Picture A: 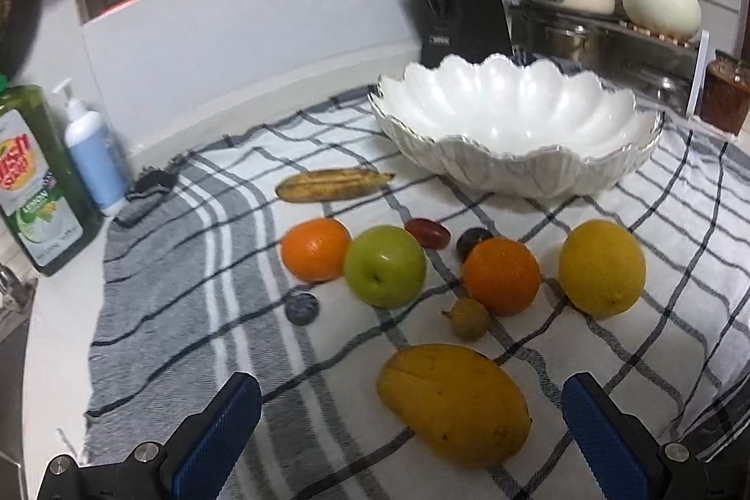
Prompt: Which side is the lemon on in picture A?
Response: right

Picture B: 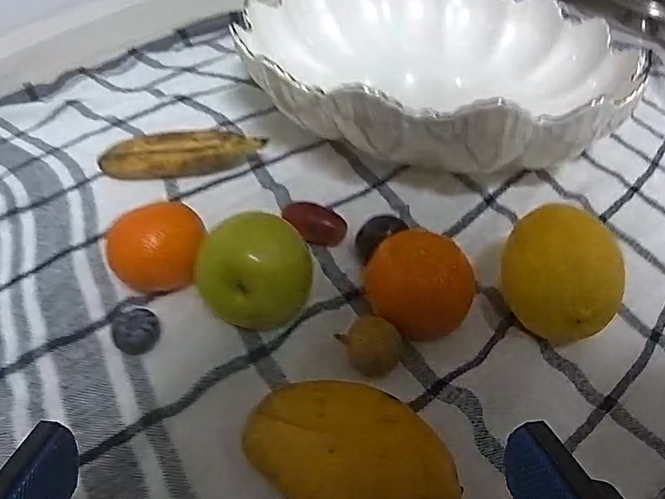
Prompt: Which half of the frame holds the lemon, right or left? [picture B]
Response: right

